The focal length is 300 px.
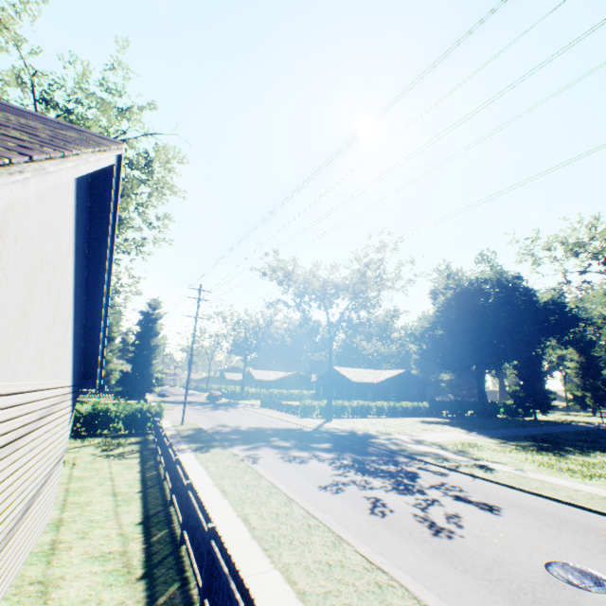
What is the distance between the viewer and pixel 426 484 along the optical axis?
1209 cm

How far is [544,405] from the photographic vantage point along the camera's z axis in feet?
152

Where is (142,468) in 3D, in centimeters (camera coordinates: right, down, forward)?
(-667, 687, 1259)

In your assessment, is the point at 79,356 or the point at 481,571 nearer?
the point at 481,571

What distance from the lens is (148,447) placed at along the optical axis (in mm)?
16406

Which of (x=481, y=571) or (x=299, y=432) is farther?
(x=299, y=432)

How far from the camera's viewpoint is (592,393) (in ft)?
159

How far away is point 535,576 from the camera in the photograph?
6.28 metres

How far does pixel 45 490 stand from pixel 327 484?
867 cm

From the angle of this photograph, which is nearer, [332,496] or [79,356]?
[79,356]

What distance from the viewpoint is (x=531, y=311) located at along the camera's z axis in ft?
154

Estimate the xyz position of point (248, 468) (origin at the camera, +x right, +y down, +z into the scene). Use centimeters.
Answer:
(-232, 703, 1289)

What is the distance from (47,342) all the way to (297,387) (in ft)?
243

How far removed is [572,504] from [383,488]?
6337 millimetres

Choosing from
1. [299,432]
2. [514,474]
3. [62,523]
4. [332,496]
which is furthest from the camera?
[299,432]

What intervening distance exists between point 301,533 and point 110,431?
17.9 m

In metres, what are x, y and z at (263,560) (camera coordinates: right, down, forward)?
(-0.81, 5.32, 6.27)

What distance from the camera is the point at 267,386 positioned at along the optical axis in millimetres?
78625

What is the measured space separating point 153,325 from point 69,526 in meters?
41.4

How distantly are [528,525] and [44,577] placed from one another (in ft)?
38.4

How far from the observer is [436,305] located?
144 feet

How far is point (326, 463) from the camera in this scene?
14641 mm

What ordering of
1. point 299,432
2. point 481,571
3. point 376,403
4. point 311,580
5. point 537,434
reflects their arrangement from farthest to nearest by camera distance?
point 376,403
point 537,434
point 299,432
point 481,571
point 311,580
